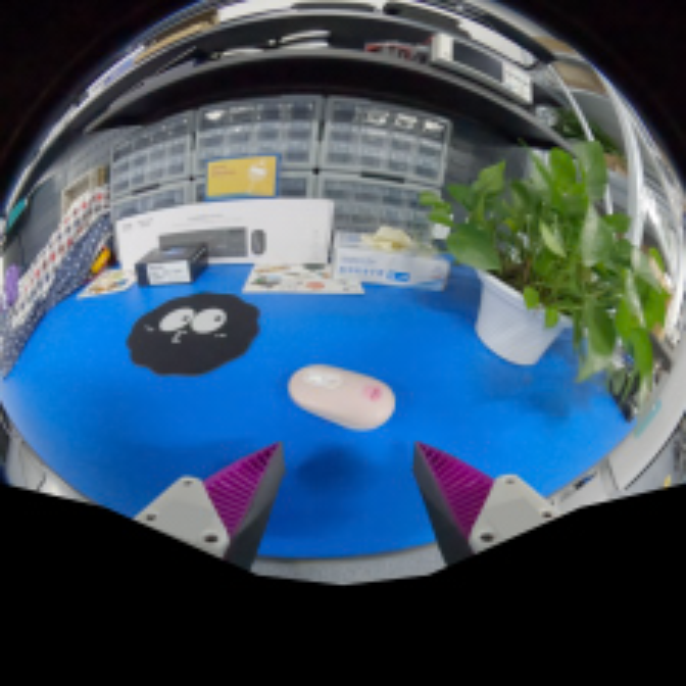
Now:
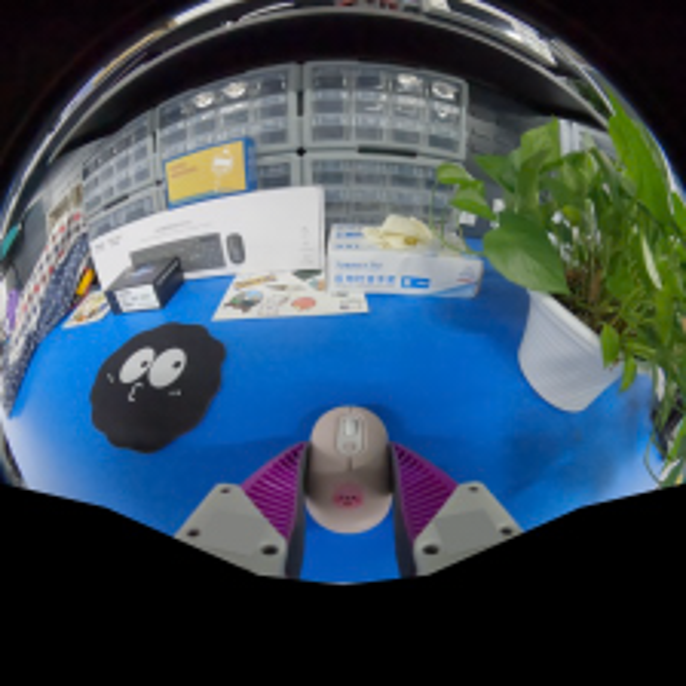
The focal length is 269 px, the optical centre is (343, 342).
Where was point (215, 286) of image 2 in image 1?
[237, 271]
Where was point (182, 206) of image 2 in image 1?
[215, 201]
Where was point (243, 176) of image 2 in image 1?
[273, 184]
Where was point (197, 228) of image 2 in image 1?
[227, 221]
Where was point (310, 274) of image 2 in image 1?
[317, 267]
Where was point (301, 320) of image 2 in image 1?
[314, 296]
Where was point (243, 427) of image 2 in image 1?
[282, 354]
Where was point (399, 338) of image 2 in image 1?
[387, 310]
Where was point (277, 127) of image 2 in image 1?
[301, 148]
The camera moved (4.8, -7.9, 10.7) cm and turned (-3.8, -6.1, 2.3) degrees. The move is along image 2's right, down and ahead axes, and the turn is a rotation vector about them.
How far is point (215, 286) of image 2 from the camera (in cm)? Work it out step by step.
Match in image 1: (237, 271)
Lens distortion: too large to triangulate
Depth ≈ 40.7 cm
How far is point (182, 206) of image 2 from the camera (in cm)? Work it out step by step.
Match in image 1: (215, 201)
Lens distortion: too large to triangulate
Depth ≈ 33.9 cm
